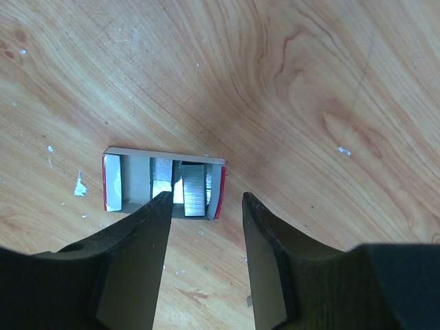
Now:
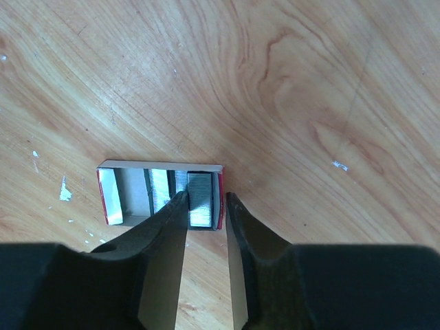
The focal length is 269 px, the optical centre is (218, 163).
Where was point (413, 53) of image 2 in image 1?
[407, 49]
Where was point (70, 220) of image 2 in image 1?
[84, 215]
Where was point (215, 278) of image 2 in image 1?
[227, 264]
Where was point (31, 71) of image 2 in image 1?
[51, 65]
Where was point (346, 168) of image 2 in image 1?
[349, 153]
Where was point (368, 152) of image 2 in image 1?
[368, 137]
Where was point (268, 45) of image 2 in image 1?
[284, 41]
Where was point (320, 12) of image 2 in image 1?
[330, 12]
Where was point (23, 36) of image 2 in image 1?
[46, 30]
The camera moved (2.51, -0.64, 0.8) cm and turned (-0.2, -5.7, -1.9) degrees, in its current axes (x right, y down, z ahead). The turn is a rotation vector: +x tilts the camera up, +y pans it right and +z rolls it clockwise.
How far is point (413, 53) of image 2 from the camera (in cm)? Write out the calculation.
Same point in image 1: (407, 49)
Lens distortion: small
Without the rotation = (407, 49) rotated by (0.2, 5.7, 1.9) degrees = (455, 46)
Disparity in x = 455 - 413 = 42 px
Pixels from centre = 455 - 218 = 237 px
Depth = (focal length × move right - pixels from centre × move ahead) / disparity = (269 × 2.51 - 237 × 0.8) / 42 = (675.19 - 189.6) / 42 = 485.59 / 42 = 11.6 cm
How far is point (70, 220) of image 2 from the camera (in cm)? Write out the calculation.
Same point in image 1: (84, 215)
Lens distortion: small
Without the rotation = (84, 215) rotated by (0.2, 5.7, 1.9) degrees = (114, 208)
Disparity in x = 114 - 70 = 44 px
Pixels from centre = 114 - 218 = -104 px
Depth = (focal length × move right - pixels from centre × move ahead) / disparity = (269 × 2.51 - (-104) × 0.8) / 44 = (675.19 - (-83.2)) / 44 = 758.39 / 44 = 17.2 cm
